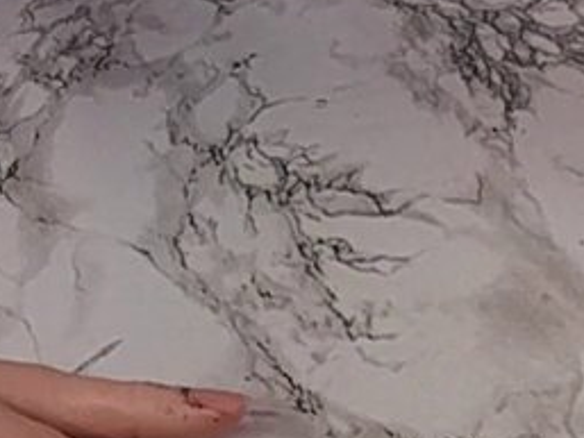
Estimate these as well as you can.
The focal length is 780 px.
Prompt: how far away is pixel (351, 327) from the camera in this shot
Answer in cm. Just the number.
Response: 21.4

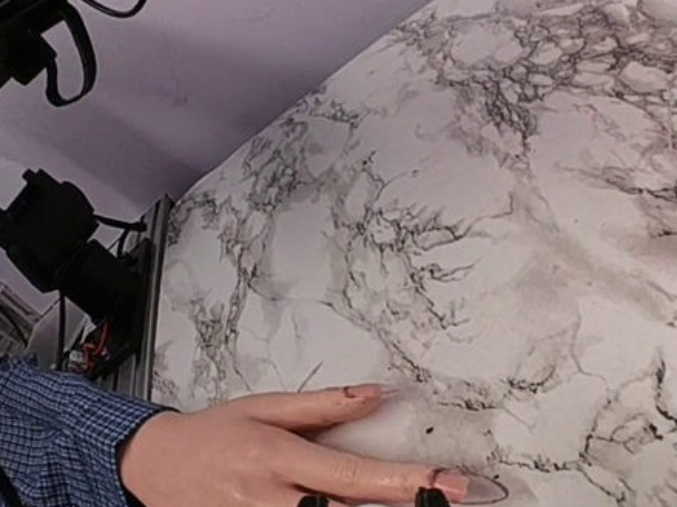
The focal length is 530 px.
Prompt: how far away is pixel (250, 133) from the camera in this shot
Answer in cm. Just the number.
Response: 67.8

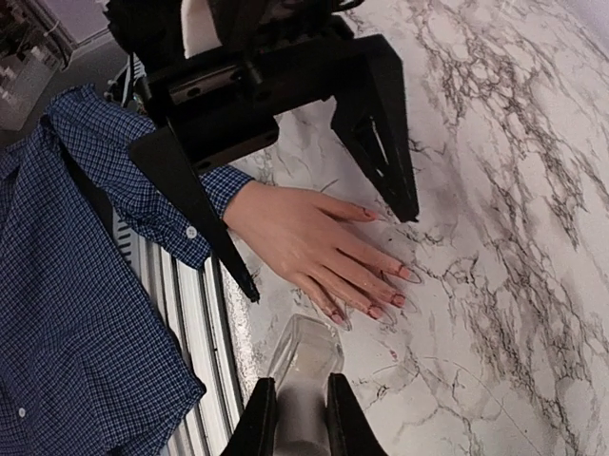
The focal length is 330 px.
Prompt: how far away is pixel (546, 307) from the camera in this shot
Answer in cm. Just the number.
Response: 26.1

